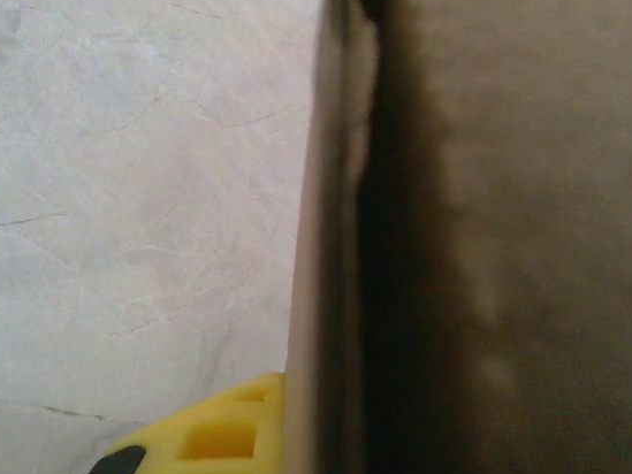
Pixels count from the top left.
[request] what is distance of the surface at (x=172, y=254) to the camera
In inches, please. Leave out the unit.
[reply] 6.8
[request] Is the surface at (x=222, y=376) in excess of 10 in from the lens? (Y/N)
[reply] N.
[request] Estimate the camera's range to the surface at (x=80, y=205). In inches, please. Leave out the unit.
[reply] 5.9
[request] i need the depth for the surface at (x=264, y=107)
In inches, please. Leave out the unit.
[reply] 9.9
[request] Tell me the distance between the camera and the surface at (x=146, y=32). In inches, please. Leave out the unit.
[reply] 7.9
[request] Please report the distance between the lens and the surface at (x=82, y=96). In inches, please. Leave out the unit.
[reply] 6.5
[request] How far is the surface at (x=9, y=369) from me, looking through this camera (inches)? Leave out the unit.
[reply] 4.7
